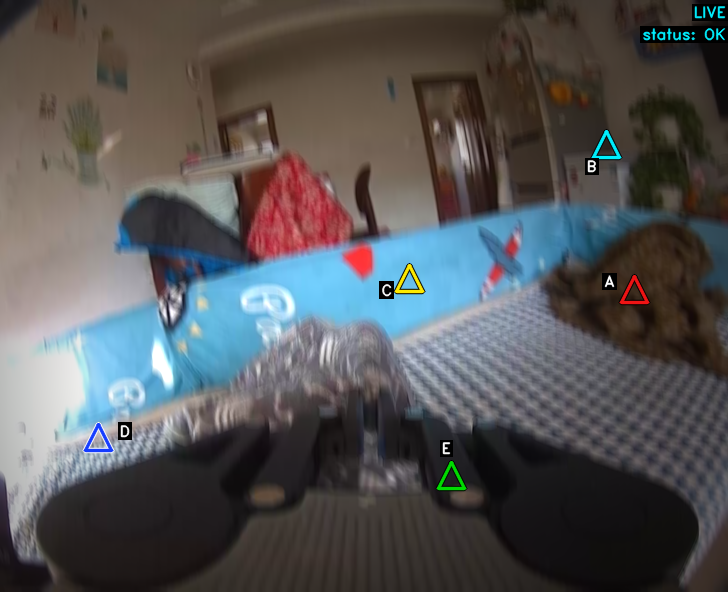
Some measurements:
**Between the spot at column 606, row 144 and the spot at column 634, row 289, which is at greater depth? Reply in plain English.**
Between the spot at column 634, row 289 and the spot at column 606, row 144, the one that lies farther from the camera is the spot at column 606, row 144.

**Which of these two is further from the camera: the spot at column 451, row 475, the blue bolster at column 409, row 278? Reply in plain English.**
Depth comparison of the spot at column 451, row 475 and the blue bolster at column 409, row 278: the farther is the blue bolster at column 409, row 278.

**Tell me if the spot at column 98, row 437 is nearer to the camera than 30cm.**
Nope

